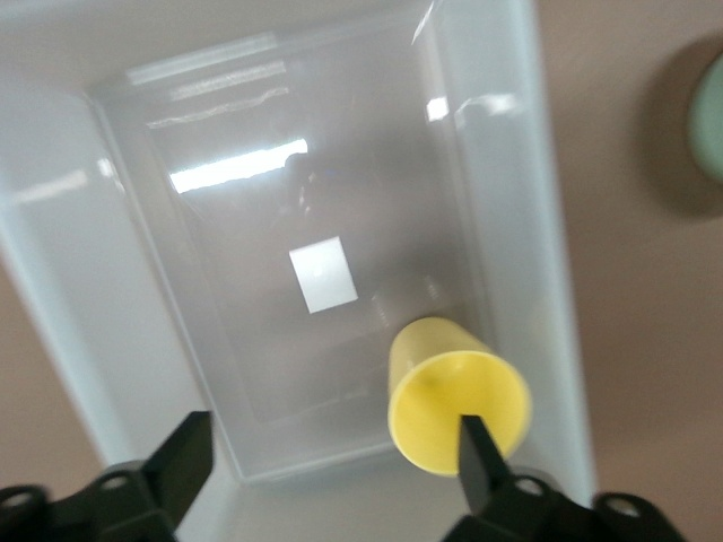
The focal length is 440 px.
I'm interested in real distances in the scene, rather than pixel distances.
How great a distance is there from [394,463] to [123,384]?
0.19 m

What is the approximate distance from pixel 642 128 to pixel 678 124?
0.03 metres

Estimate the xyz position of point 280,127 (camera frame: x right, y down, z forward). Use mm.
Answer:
(-53, -94, 276)

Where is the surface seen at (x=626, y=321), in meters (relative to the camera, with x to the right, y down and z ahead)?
(0.194, 0.034, 0.323)

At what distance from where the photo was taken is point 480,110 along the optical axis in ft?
0.83

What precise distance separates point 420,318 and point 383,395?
0.07 m

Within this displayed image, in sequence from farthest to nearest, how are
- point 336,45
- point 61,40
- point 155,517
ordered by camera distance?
point 336,45 → point 61,40 → point 155,517

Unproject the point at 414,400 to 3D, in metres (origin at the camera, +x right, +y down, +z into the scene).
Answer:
(0.033, 0.084, 0.294)

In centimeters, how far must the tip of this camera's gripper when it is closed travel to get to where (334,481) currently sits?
18.2

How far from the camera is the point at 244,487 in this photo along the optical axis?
33.6cm

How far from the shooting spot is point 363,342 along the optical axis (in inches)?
12.40

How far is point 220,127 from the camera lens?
27.4 centimetres

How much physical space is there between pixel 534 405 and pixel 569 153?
169 millimetres

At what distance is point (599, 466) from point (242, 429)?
0.29m

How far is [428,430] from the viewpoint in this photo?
0.27 m

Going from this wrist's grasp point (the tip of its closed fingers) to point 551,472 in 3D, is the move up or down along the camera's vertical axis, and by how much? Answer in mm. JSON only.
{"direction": "down", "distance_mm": 64}

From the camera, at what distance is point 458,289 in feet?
1.02

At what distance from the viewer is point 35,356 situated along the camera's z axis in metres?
0.30

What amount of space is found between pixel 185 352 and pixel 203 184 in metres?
0.12

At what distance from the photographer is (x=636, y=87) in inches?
11.15

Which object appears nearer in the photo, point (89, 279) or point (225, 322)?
point (89, 279)

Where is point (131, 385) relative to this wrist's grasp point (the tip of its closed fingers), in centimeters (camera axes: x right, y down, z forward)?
(-12.1, 0.0, 8.1)

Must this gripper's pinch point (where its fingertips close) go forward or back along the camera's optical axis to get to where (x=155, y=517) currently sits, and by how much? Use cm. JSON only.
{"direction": "back", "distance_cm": 7.8}

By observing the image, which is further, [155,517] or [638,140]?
[638,140]

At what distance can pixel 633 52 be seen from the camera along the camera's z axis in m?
0.28

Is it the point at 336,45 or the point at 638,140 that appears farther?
the point at 638,140

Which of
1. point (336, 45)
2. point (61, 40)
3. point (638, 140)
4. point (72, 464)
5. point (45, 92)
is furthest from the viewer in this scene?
point (72, 464)
